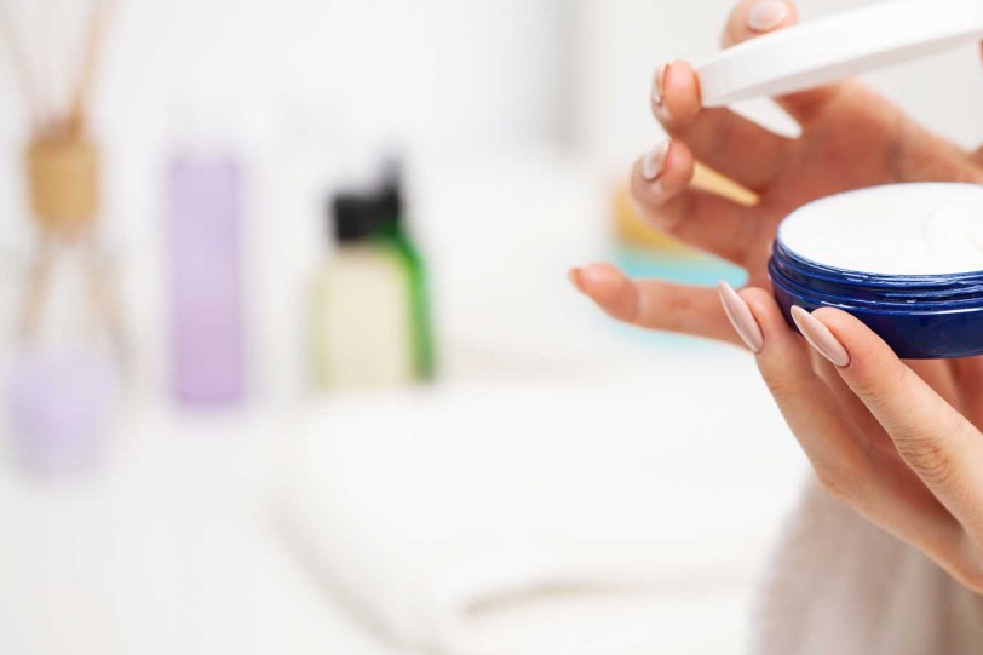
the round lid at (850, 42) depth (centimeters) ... 49.5
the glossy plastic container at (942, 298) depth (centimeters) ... 48.1
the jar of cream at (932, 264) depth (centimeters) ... 48.9
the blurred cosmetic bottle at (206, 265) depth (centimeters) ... 92.4
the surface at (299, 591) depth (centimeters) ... 75.0
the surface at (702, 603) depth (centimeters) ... 73.0
